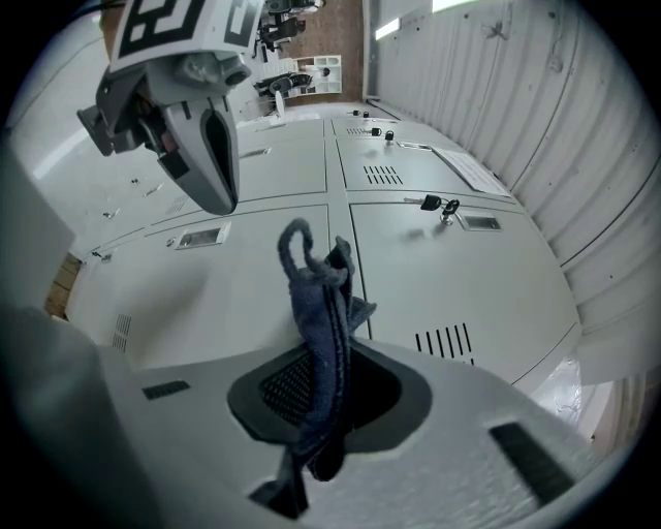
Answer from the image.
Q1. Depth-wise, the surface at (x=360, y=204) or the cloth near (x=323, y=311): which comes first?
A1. The cloth near (x=323, y=311).

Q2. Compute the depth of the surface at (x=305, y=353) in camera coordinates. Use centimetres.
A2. 8.2 cm.

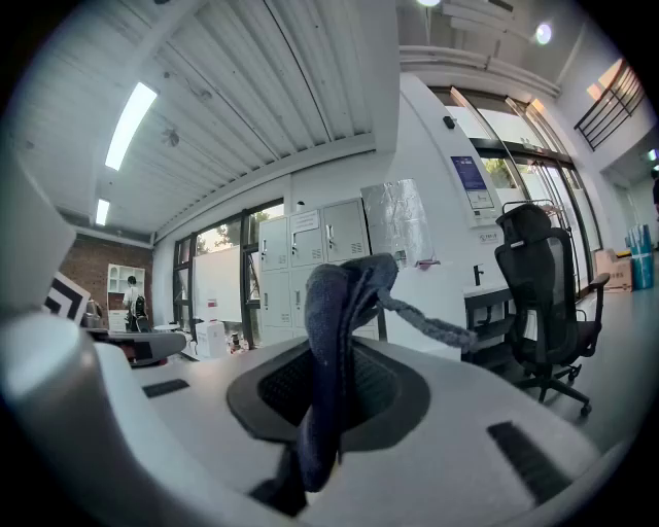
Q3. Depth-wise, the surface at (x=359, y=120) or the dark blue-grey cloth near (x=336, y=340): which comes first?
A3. The dark blue-grey cloth near (x=336, y=340).

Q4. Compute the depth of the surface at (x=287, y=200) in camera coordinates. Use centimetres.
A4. 183.4 cm.

